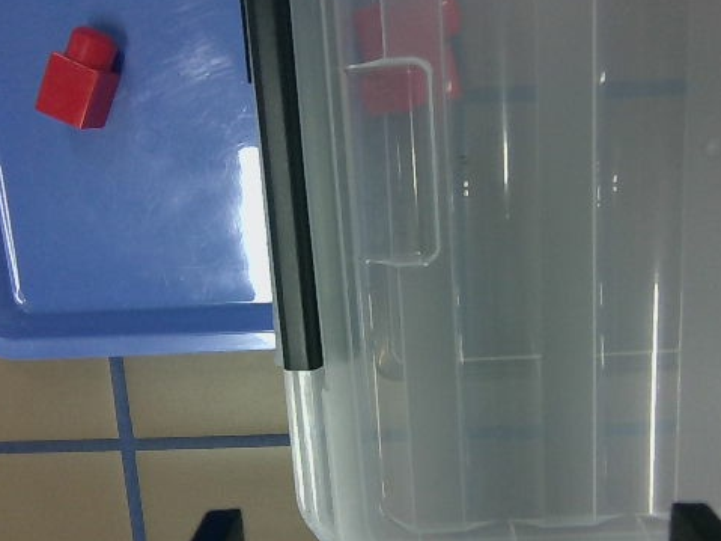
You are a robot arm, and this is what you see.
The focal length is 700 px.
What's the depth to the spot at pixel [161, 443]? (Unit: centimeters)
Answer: Approx. 51.7 centimeters
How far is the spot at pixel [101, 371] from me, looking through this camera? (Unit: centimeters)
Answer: Approx. 50.6 centimeters
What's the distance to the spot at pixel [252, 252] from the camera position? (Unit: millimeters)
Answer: Approx. 476 millimeters
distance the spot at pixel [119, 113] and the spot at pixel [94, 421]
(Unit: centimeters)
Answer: Approx. 22.1 centimeters
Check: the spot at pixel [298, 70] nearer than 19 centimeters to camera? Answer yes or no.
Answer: No
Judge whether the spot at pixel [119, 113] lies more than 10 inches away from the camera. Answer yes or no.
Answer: Yes
